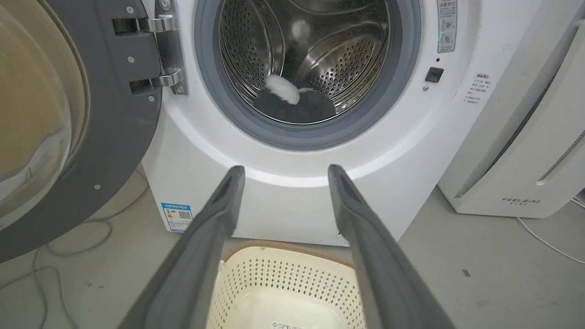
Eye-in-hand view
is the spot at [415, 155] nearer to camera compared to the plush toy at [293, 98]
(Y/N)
Y
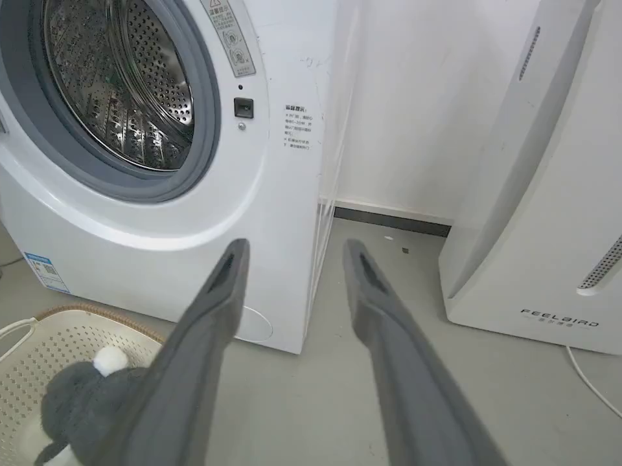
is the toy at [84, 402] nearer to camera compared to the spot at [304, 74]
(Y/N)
N
